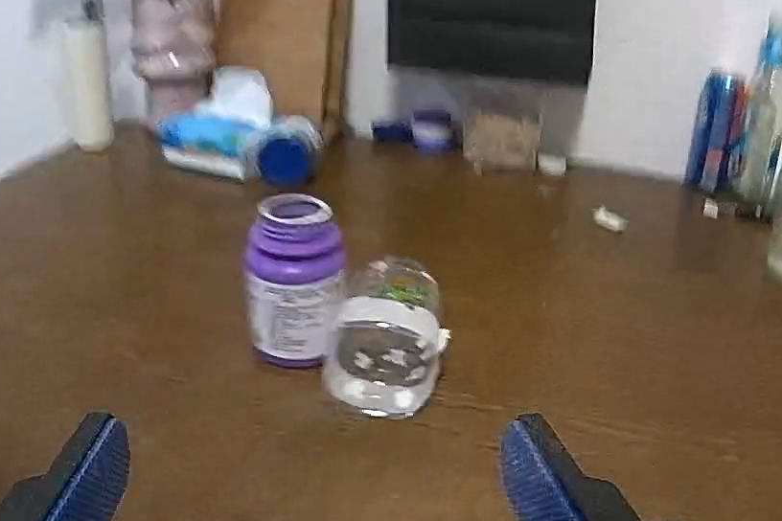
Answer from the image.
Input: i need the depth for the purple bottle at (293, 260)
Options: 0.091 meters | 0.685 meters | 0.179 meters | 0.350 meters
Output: 0.350 meters
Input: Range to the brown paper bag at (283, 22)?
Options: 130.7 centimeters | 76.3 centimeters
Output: 76.3 centimeters
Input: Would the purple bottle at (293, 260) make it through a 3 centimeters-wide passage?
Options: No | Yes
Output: No
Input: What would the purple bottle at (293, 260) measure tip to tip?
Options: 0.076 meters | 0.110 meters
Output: 0.110 meters
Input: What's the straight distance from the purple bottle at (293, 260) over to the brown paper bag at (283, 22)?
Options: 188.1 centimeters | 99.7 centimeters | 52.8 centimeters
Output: 52.8 centimeters
